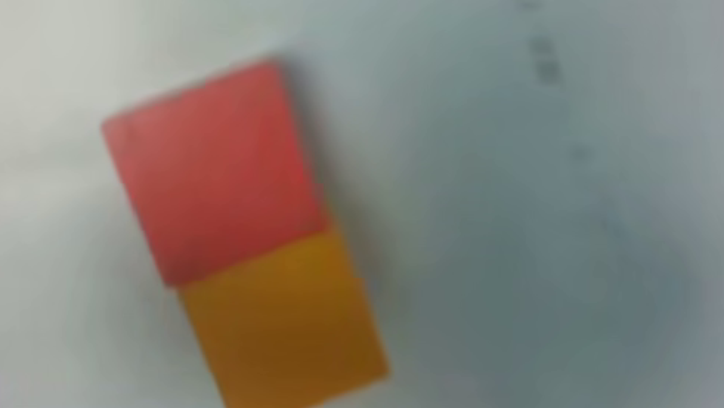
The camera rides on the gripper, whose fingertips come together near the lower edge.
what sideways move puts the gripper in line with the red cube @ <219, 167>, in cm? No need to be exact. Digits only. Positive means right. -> -3
